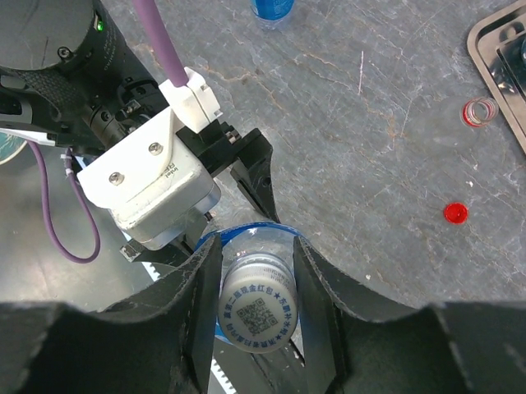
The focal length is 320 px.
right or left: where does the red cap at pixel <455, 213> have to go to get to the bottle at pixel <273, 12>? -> left
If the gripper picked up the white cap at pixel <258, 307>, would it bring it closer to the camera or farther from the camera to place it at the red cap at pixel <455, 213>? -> farther
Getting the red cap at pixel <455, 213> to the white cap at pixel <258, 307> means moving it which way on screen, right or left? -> left
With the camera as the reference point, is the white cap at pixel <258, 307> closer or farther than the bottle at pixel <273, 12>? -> closer
